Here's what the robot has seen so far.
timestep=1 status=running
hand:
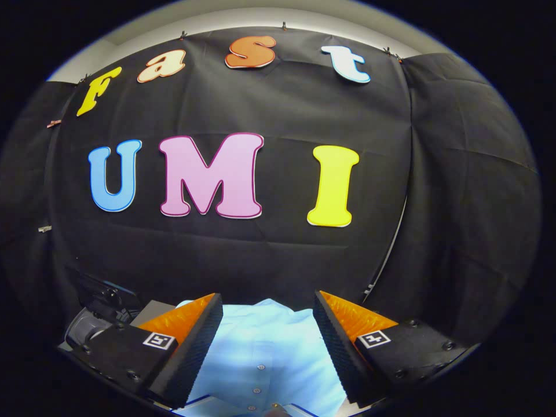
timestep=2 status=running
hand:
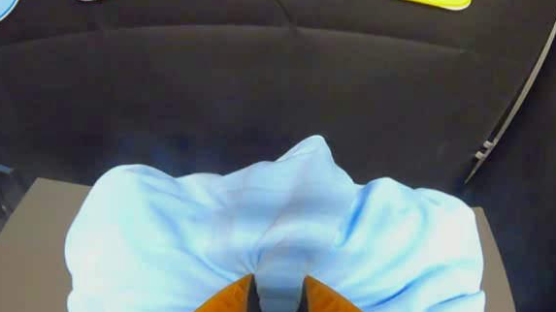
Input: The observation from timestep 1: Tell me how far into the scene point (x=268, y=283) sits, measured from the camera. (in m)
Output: about 0.639 m
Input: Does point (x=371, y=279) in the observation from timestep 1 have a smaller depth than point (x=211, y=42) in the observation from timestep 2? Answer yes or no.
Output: no
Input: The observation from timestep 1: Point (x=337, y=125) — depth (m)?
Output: about 0.560 m
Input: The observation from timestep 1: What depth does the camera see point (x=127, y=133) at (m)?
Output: about 0.506 m
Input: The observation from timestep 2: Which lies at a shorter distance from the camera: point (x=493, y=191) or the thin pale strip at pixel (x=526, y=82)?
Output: the thin pale strip at pixel (x=526, y=82)
